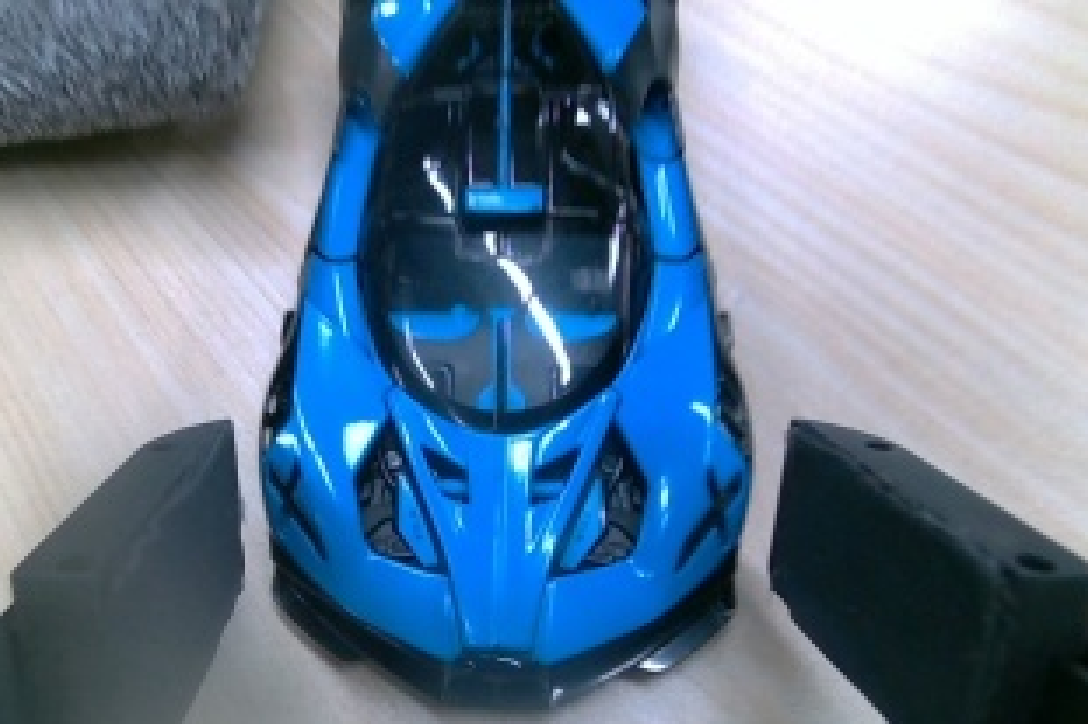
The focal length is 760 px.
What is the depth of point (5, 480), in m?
0.13
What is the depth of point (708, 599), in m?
0.10
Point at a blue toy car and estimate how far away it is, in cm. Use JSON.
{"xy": [505, 424], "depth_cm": 10.1}
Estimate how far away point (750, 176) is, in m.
0.16
